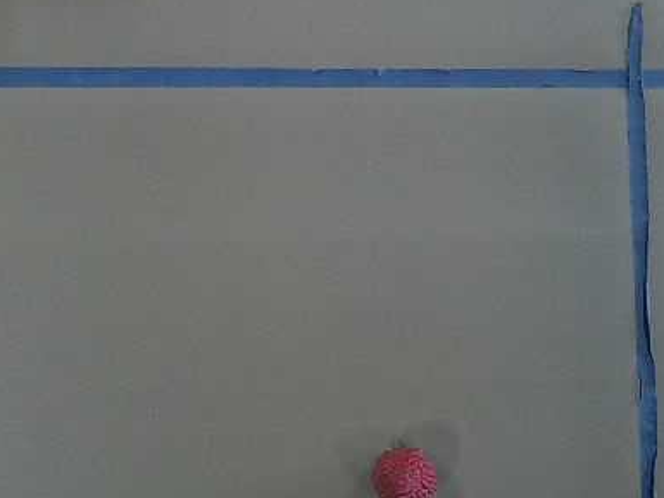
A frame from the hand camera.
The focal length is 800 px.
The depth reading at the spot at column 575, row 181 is 40.9 centimeters.
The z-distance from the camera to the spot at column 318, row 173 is 39.8 centimeters.
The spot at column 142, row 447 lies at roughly 38.2 centimeters from the camera.
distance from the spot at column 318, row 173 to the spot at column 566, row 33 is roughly 14.8 centimeters
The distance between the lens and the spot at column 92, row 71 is 39.3 centimeters.
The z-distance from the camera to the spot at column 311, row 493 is 38.6 centimeters.
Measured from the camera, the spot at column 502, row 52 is 41.1 centimeters away.
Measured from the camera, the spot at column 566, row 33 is 41.4 centimeters away.
